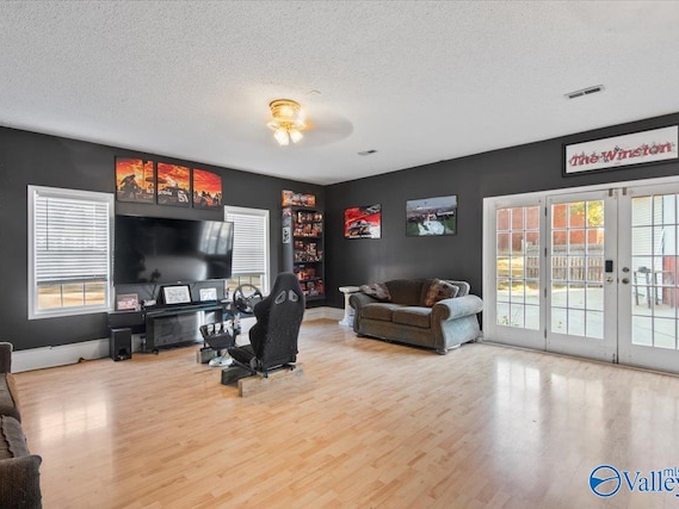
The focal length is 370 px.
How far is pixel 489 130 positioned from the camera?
14.6ft

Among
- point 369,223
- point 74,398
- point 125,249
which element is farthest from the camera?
point 369,223

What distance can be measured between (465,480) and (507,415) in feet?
3.48

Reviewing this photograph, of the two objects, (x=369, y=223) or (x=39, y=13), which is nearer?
(x=39, y=13)

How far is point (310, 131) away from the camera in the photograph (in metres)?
4.35

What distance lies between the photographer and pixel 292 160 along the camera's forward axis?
5721mm

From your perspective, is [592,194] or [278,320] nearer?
[278,320]

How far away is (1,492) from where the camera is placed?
114cm

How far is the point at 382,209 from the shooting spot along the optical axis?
22.4 feet

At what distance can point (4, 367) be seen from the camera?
2606 mm

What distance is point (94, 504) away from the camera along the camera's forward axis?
189cm

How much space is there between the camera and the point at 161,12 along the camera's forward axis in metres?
2.20

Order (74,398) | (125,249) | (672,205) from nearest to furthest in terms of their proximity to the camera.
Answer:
(74,398), (672,205), (125,249)

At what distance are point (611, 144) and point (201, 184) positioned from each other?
18.1 feet

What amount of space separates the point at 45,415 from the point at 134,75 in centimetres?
286

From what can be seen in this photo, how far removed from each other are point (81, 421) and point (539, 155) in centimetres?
572

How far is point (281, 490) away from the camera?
2028 millimetres

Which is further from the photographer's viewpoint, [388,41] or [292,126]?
[292,126]

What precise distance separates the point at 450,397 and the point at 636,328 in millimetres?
2549

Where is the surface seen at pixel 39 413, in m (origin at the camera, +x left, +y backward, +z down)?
(2.48, -2.98, 1.31)

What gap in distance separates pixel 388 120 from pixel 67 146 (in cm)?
395

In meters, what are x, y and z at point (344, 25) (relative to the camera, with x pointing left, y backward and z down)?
(-0.03, -2.35, -1.46)

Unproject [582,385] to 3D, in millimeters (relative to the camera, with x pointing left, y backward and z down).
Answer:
(-2359, -3631, 1273)
